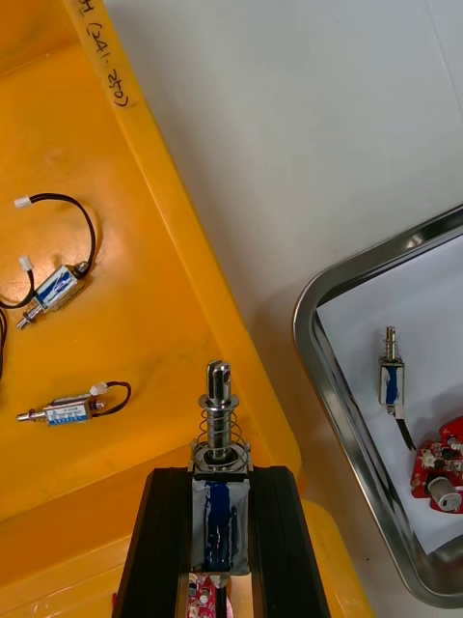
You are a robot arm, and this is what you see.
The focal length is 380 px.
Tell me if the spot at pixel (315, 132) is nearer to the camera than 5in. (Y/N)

N

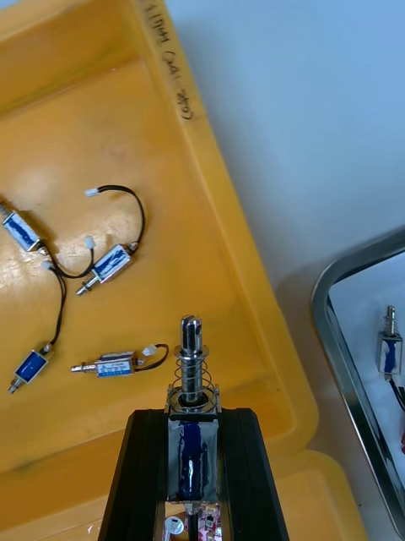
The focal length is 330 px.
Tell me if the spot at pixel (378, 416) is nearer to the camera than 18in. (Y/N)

Y

